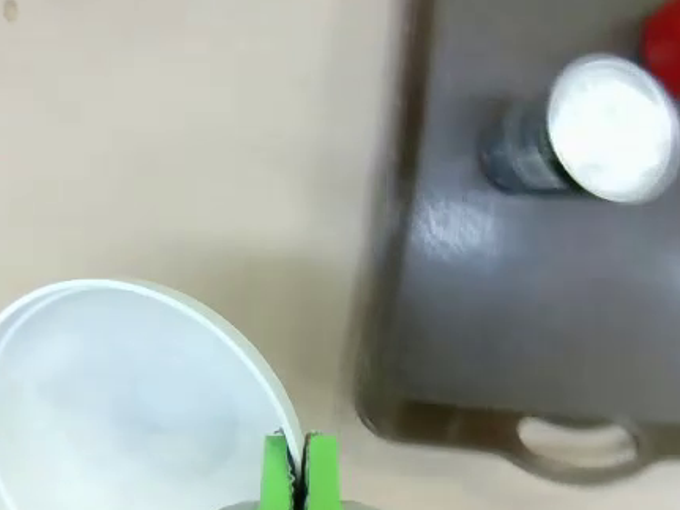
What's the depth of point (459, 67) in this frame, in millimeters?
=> 301 millimeters.
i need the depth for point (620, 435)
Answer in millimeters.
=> It's 324 millimeters away.
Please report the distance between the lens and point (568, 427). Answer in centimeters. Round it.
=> Somewhere near 32 centimeters.
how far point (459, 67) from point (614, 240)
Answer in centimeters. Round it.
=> Around 13 centimeters.
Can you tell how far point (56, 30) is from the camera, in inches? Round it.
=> I'd say 12 inches.
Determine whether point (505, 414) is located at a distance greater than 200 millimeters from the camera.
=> Yes.
